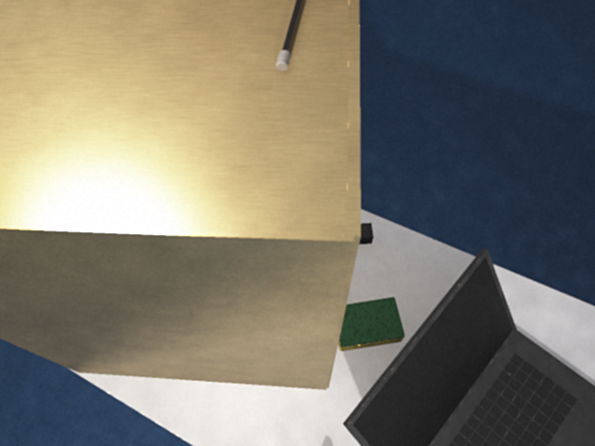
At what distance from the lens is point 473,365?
0.841m

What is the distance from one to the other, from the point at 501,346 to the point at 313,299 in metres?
0.586

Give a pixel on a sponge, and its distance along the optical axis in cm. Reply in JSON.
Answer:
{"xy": [371, 324], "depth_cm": 88.3}

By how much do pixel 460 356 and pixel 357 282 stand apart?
0.755 feet

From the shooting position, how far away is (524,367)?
34.37 inches

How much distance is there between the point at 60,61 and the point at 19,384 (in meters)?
1.700

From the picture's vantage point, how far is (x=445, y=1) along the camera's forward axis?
2.504m

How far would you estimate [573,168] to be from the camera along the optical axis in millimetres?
2060

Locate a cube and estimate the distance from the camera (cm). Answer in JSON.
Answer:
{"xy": [366, 233], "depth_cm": 97.0}

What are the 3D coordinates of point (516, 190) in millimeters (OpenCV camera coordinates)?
(853, -125, 2021)

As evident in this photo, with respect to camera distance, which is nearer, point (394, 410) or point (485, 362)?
point (394, 410)

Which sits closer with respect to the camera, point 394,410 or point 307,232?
point 307,232

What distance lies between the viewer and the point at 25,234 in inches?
13.16

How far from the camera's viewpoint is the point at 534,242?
192.3cm

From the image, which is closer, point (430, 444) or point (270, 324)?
point (270, 324)

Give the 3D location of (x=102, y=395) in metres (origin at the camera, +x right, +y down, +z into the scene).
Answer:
(-0.676, 0.599, 1.699)

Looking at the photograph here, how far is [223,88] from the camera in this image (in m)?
0.375

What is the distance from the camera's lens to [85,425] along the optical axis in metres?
1.656

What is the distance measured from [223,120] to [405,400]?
1.810 feet
